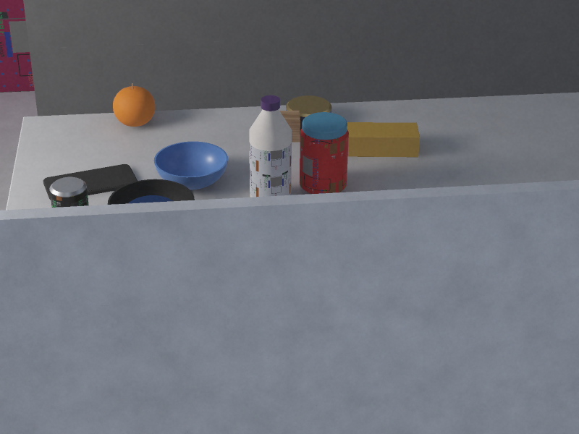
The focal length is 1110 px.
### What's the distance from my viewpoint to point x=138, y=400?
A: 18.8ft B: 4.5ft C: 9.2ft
B

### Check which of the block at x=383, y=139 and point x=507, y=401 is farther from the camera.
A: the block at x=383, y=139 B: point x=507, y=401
A

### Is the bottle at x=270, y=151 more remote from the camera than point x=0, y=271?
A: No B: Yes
B

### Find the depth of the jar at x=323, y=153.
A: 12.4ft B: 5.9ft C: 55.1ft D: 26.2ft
B

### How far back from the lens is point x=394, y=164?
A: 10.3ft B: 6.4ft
B

